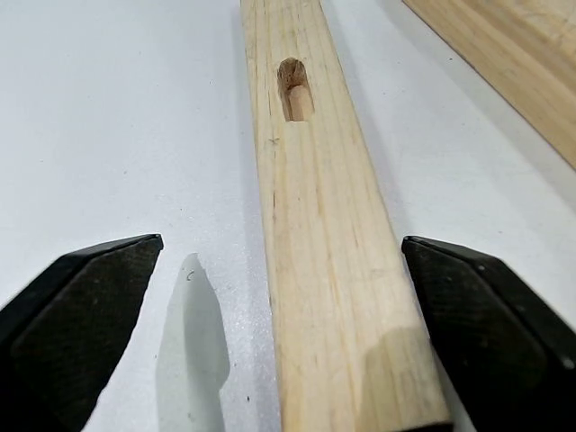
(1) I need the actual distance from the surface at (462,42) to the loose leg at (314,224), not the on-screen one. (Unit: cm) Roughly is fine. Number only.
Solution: 15
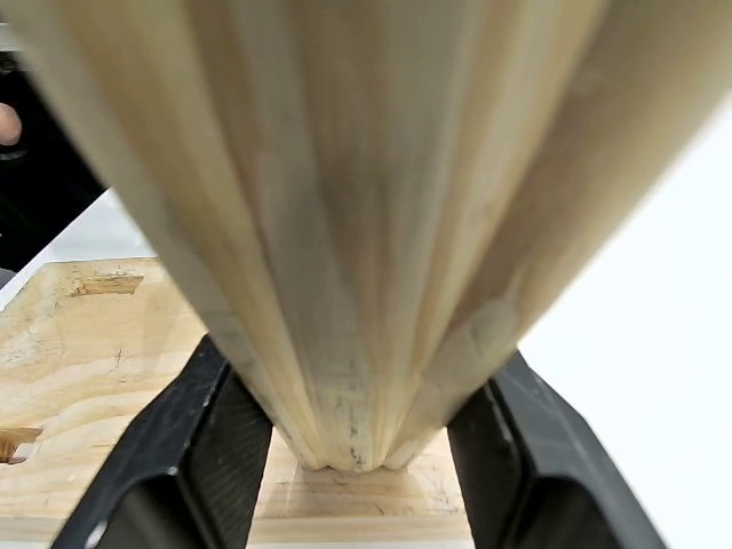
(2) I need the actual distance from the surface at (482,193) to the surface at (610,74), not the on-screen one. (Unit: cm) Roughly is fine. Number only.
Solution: 5
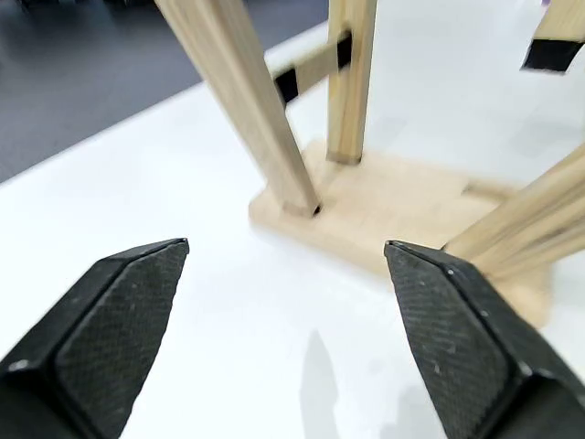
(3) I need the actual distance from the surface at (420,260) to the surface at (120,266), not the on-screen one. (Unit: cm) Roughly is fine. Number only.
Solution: 8
